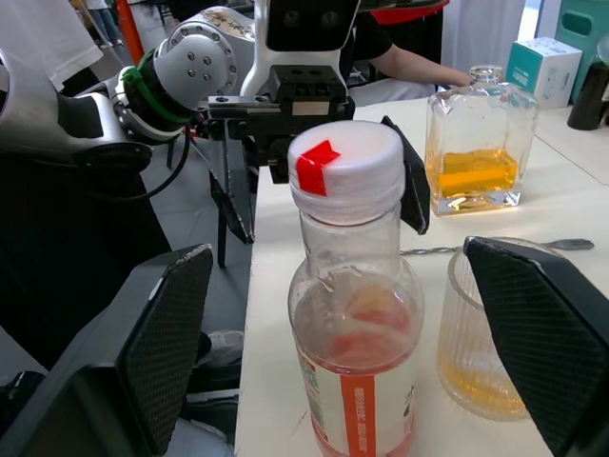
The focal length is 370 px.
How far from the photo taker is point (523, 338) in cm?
7.7

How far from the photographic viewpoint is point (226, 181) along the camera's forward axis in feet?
0.662

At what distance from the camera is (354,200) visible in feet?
0.358

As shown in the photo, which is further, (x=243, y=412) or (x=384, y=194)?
(x=243, y=412)

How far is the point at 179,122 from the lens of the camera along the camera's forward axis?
313 mm

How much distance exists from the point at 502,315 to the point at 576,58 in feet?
2.058

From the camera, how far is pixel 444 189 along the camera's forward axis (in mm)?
392

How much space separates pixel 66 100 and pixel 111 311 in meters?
0.287

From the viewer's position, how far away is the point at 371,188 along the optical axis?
0.108 m

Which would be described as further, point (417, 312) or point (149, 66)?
point (149, 66)

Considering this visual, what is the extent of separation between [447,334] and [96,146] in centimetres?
29.1

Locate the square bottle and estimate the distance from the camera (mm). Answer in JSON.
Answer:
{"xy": [480, 152], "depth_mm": 370}

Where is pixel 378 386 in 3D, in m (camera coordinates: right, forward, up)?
(0.031, 0.156, -0.068)

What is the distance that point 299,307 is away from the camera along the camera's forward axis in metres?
0.154

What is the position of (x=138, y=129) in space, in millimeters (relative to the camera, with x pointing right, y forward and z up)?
(-138, 309, 79)

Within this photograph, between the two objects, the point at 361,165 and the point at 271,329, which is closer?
the point at 361,165

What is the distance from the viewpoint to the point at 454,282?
207mm

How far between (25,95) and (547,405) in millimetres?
321

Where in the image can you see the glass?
(476, 334)
